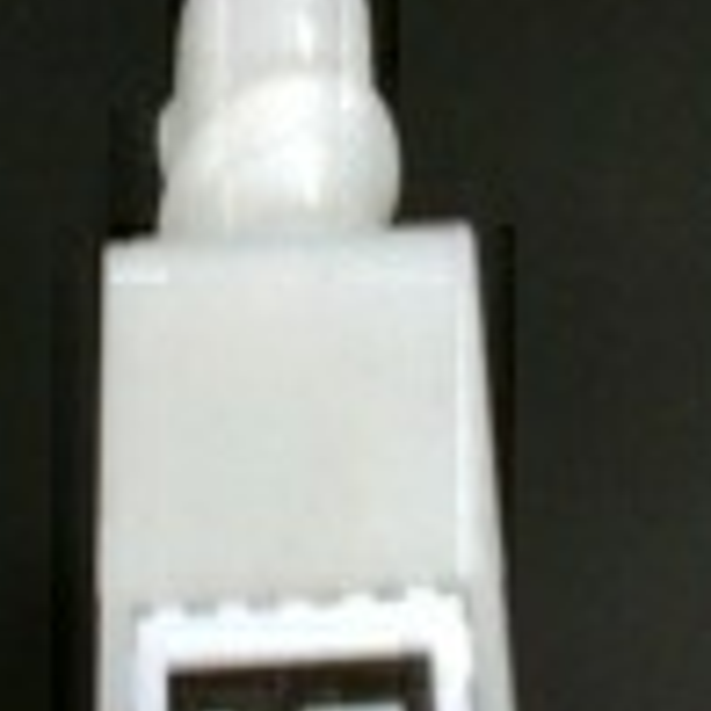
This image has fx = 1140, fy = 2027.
[request] What's the distance from my viewpoint to the spot at (591,47) (inches)?
[reply] Approximately 5.7 in.
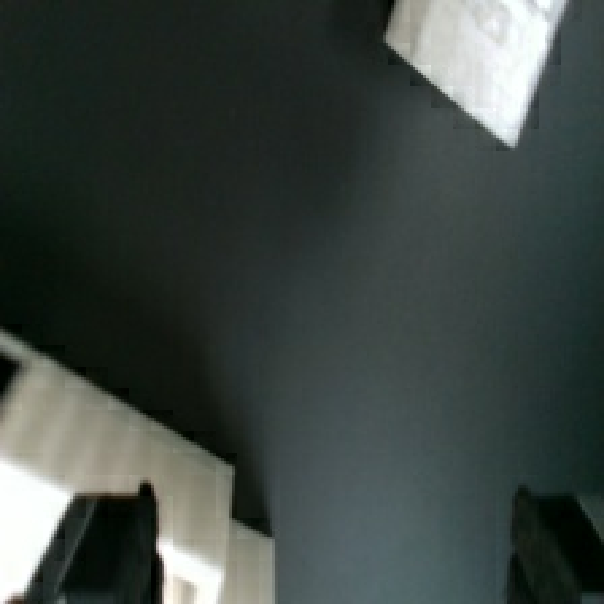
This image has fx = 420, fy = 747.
[request] What's the distance from my viewpoint to the spot at (389,562) (inches)?
[reply] Approximately 7.0 in.
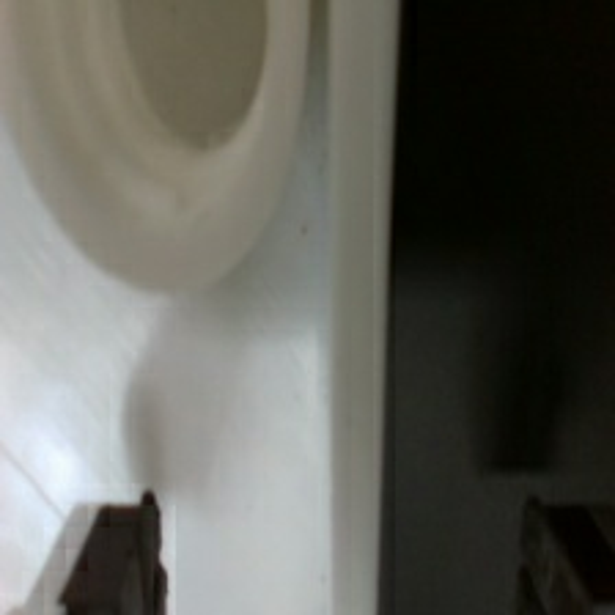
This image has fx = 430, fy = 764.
[request] What's the distance from my viewpoint to the spot at (421,245) (inches)?
[reply] Approximately 3.1 in.
